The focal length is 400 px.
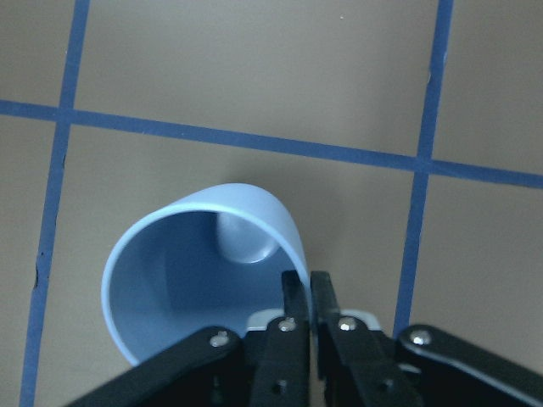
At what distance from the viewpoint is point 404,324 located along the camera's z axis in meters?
0.261

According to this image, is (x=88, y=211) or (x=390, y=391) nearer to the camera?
(x=390, y=391)

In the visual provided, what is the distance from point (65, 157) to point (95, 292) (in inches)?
3.60

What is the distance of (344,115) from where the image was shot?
0.261 metres

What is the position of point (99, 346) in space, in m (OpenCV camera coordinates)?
(-0.118, 0.096, 0.262)

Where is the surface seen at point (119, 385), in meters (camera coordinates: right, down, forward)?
(-0.036, 0.042, 0.090)

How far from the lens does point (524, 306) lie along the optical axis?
0.261 meters

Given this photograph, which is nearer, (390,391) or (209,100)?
(390,391)

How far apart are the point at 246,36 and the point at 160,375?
224 millimetres

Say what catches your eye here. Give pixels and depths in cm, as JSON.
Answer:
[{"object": "cup", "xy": [178, 279], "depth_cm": 19.4}]

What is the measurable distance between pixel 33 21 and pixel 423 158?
0.897 feet

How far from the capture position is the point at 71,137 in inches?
10.30

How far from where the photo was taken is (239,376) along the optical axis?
0.084 m

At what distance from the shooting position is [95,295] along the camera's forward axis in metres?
0.262

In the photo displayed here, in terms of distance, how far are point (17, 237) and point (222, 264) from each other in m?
0.143

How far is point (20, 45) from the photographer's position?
0.261 metres

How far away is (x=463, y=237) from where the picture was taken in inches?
10.27
